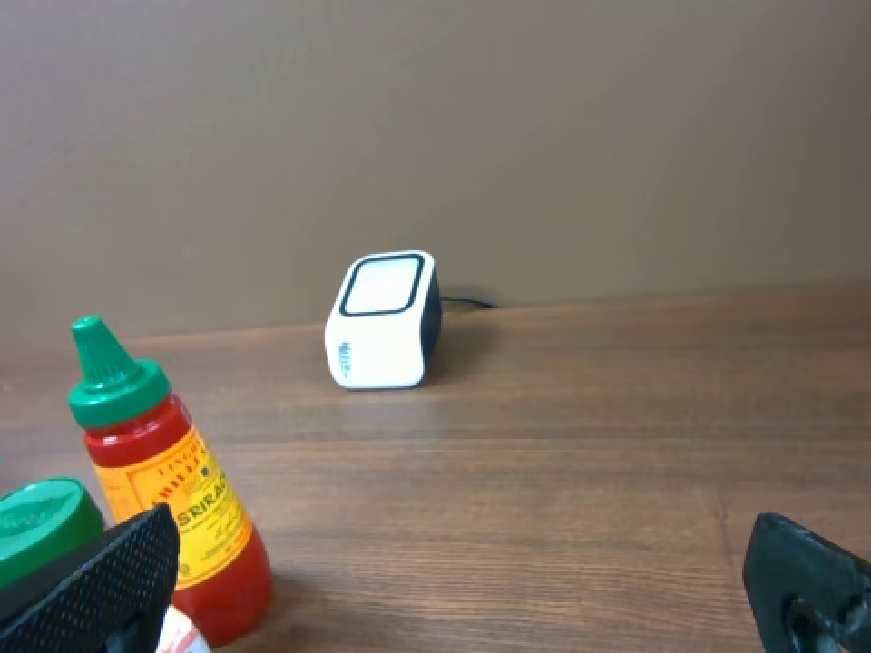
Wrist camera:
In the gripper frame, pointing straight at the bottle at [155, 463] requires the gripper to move down.
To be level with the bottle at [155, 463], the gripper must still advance 6 inches.
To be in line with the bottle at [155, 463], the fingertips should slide 5 inches left.
